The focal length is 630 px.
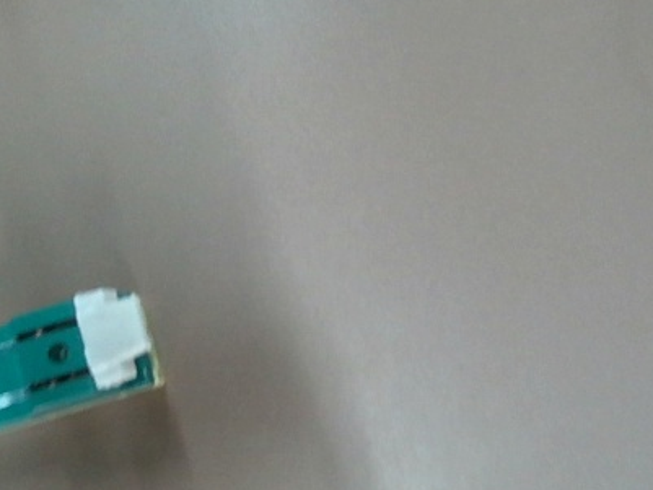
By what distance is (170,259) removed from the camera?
1.012 ft

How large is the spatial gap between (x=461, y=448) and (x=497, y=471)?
0.80 inches

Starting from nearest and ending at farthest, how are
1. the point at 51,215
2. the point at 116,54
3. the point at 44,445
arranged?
1. the point at 44,445
2. the point at 51,215
3. the point at 116,54

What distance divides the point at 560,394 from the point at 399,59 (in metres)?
0.188

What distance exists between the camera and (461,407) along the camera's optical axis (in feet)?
0.987

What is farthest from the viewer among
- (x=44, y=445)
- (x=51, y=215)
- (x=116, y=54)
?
(x=116, y=54)

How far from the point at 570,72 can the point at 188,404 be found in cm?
25.9

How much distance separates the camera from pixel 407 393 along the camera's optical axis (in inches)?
11.84

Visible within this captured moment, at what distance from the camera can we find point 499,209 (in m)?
0.323

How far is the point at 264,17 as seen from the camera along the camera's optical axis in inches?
13.34

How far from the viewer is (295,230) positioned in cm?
31.5

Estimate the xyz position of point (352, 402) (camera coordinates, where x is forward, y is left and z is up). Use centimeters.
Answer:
(29.8, -1.3, -7.6)

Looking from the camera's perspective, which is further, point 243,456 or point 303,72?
point 303,72

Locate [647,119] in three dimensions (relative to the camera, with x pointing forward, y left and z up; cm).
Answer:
(33.8, -16.6, 6.4)

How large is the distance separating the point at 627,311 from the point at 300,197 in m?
0.172

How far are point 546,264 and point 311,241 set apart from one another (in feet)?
0.386

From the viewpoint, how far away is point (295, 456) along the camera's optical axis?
0.292 m

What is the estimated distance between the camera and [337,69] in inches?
13.18

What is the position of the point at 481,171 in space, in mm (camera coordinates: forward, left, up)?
(327, -78, 37)

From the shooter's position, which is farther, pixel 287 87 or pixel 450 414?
pixel 287 87

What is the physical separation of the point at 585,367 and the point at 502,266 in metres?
0.064

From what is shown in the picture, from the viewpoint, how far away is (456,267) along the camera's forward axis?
1.035ft

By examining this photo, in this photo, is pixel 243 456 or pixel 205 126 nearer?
pixel 243 456
